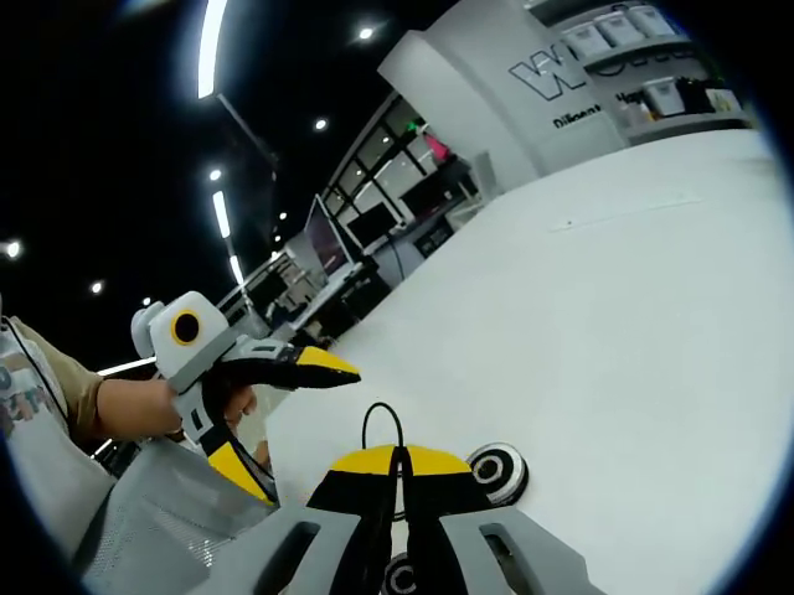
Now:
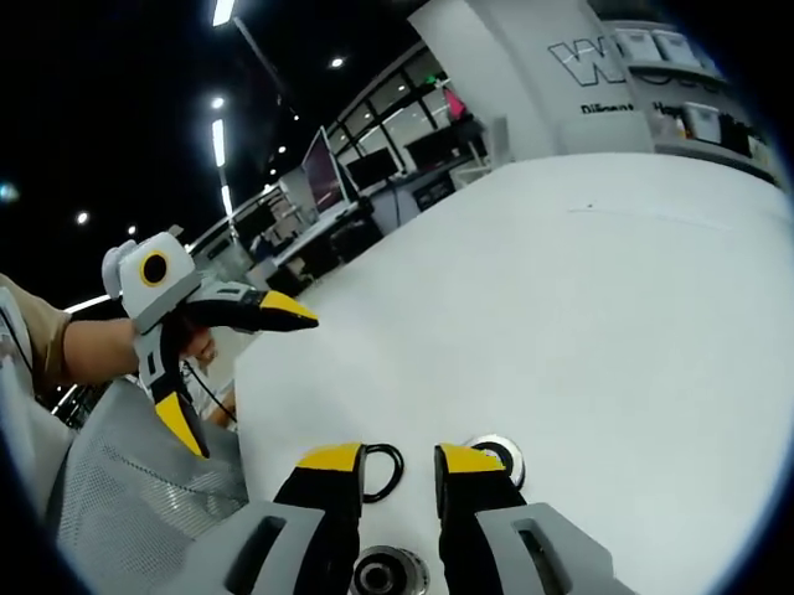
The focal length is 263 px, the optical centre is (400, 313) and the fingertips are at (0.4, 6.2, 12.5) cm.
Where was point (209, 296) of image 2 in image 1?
[244, 355]
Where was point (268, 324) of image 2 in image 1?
[307, 381]
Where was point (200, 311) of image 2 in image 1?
[236, 370]
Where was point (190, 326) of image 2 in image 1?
[228, 385]
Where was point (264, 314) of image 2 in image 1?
[302, 371]
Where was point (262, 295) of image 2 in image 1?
[298, 352]
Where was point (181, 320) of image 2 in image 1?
[220, 379]
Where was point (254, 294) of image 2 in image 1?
[291, 351]
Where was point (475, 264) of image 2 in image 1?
[474, 301]
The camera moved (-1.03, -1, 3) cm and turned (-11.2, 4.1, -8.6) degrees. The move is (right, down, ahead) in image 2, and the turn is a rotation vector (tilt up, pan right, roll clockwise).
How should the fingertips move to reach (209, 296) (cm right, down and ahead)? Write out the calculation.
In image 1: (244, 355)
Lens distortion: too large to triangulate
Estimated depth ≈ 18.0 cm
Right of the camera ≈ -16.3 cm
Down from the camera ≈ -1.4 cm
From the fingertips = (right, down, depth) - fingertips = (-16.3, -1.4, 18.0) - (0.4, 6.2, 12.5) = (-16.7, -7.6, 5.5) cm
Is that point where the fingertips would close? no
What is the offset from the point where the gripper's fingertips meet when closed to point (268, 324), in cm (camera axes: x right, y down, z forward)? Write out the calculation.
In image 1: (307, 381)
Lens distortion: too large to triangulate
Estimated depth ≈ 18.4 cm
Right of the camera ≈ -10.1 cm
Down from the camera ≈ 0.8 cm
From the fingertips = (right, down, depth) - fingertips = (-10.1, 0.8, 18.4) - (0.4, 6.2, 12.5) = (-10.5, -5.4, 5.9) cm
Is that point where the fingertips would close? no
